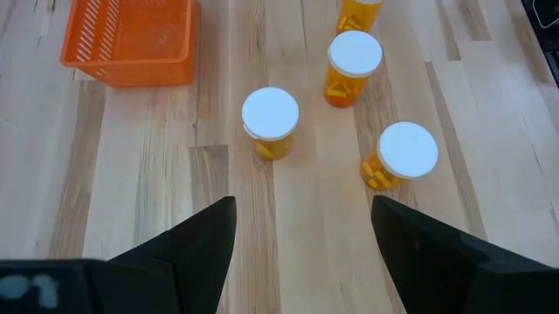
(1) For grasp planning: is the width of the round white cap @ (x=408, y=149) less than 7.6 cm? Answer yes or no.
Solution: Yes
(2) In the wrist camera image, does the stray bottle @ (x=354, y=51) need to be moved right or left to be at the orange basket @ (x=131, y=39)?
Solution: Left
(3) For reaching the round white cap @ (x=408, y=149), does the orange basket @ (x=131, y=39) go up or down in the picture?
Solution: Down
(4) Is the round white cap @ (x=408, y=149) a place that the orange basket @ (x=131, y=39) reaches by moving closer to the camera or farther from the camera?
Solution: Closer
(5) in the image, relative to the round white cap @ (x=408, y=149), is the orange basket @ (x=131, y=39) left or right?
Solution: Left
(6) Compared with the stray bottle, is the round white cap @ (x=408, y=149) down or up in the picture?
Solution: Down
